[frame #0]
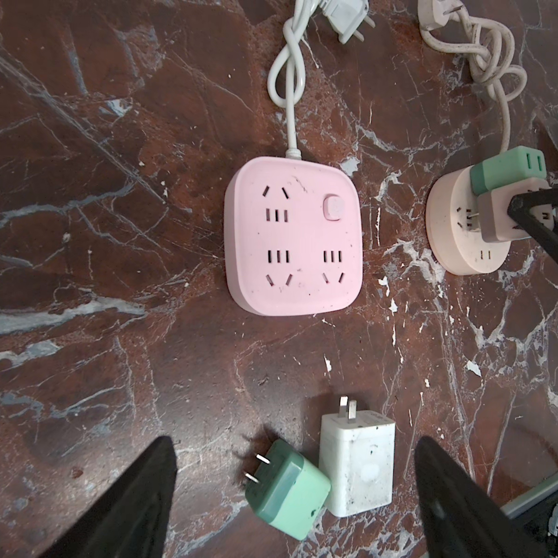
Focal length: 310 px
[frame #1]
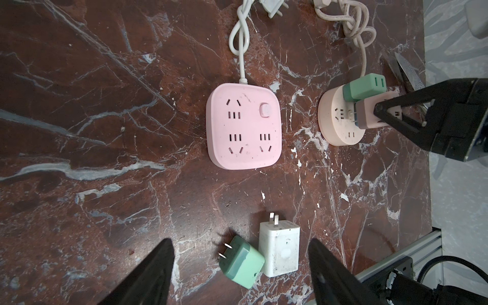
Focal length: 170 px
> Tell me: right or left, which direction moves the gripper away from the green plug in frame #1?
left
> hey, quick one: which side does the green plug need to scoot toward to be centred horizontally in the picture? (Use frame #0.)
left
